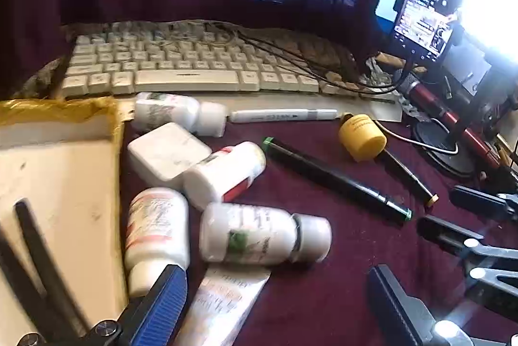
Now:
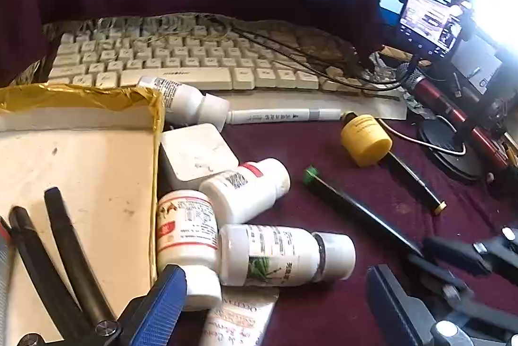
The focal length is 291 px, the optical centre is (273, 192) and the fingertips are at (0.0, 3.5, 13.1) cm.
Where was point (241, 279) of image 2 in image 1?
[221, 254]
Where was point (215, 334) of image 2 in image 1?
[204, 302]
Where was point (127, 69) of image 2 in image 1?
[142, 69]
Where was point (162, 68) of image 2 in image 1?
[175, 70]
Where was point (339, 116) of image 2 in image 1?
[336, 116]
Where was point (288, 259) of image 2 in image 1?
[265, 234]
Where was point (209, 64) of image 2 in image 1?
[218, 67]
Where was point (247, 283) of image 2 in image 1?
[227, 257]
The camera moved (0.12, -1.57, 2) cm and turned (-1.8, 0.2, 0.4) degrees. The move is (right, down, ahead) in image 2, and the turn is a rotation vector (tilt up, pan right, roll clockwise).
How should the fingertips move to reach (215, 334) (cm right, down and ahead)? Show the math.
Match in image 1: (204, 302)
Lens distortion: too large to triangulate
Estimated depth ≈ 13.2 cm
Right of the camera ≈ -2.9 cm
Down from the camera ≈ 7.2 cm
From the fingertips = (right, down, depth) - fingertips = (-2.9, 7.2, 13.2) - (0.0, 3.5, 13.1) = (-2.9, 3.7, 0.1) cm
Is that point where the fingertips would close? no
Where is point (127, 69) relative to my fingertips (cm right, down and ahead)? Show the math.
Match in image 1: (142, 69)
Lens distortion: too large to triangulate
Estimated depth ≈ 22.7 cm
Right of the camera ≈ -13.4 cm
Down from the camera ≈ -11.3 cm
From the fingertips = (right, down, depth) - fingertips = (-13.4, -11.3, 22.7) - (0.0, 3.5, 13.1) = (-13.4, -14.8, 9.6) cm
Is that point where the fingertips would close? no
